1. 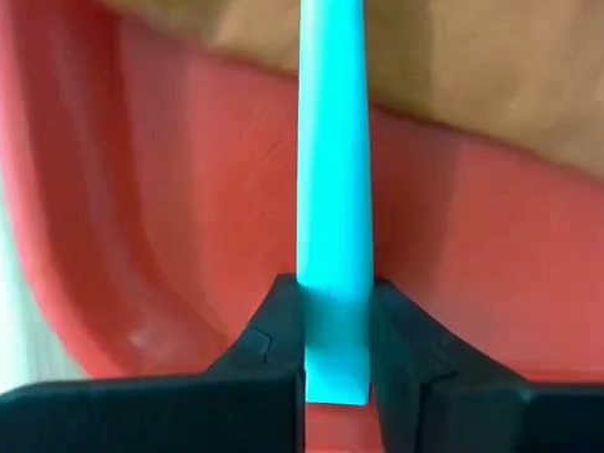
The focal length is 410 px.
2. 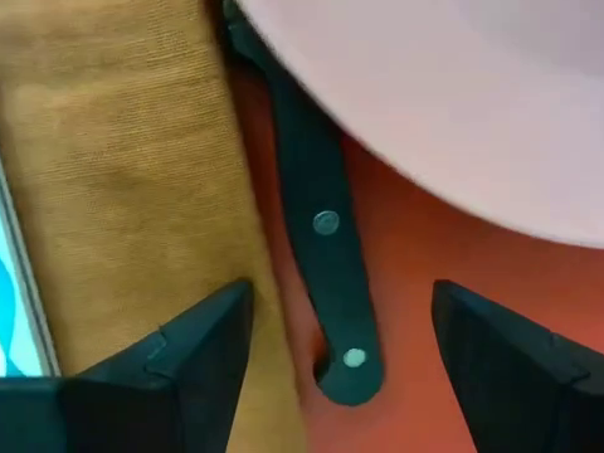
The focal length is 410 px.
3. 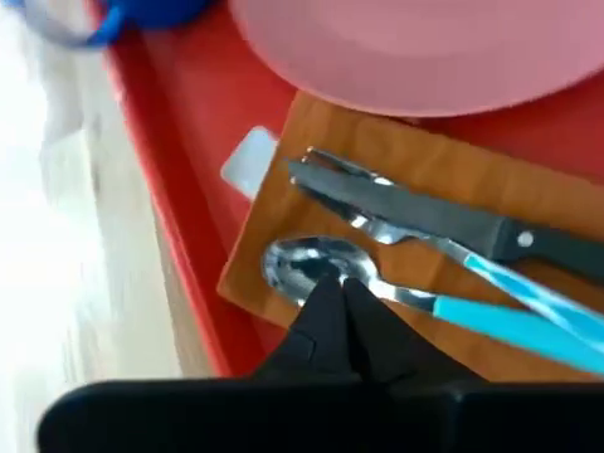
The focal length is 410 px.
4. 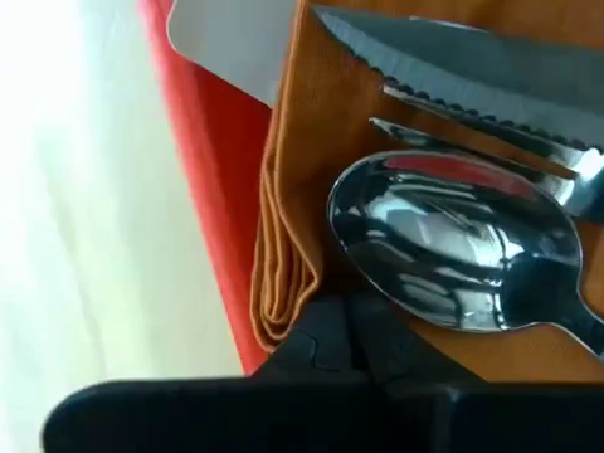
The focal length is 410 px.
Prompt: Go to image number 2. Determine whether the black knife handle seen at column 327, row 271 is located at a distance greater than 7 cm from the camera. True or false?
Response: True.

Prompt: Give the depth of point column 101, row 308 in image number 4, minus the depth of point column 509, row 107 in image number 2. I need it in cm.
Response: 4.8 cm.

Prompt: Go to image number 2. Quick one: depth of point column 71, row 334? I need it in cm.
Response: 10.5 cm.

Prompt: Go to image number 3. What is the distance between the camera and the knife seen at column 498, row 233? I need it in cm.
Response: 16.3 cm.

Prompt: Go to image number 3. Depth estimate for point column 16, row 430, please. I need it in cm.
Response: 26.7 cm.

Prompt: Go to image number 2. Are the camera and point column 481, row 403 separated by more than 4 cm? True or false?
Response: True.

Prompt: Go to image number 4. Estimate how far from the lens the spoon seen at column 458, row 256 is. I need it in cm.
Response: 9.6 cm.

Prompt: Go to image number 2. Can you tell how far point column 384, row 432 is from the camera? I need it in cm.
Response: 13.0 cm.

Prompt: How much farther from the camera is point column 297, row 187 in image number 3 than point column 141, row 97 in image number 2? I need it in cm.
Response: 11.1 cm.

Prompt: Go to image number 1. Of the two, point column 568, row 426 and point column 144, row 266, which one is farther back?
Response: Point column 144, row 266.

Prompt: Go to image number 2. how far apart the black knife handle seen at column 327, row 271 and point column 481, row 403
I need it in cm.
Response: 4.8 cm.

